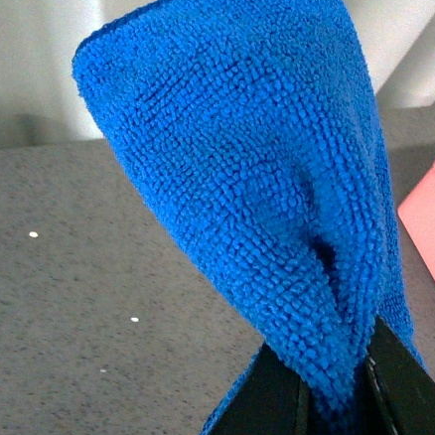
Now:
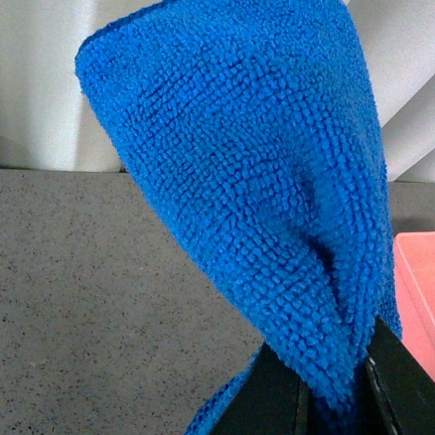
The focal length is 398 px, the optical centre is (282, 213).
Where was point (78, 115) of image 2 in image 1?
hidden
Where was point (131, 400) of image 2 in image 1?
[201, 340]
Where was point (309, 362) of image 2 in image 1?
on the gripper
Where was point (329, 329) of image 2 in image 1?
on the gripper
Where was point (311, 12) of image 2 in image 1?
moved
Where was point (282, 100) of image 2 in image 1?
moved
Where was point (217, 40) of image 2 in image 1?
moved
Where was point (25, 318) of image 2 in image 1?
[93, 276]
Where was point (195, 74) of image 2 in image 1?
moved
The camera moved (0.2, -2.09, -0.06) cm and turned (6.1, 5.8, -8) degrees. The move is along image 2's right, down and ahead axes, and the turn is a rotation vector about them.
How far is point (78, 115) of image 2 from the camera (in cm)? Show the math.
Same point in image 1: hidden, so can't triangulate
Depth by eye: about 34.8 cm
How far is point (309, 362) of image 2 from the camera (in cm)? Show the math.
Same point in image 1: it moves with the camera, so can't triangulate
Depth by eye: about 6.9 cm
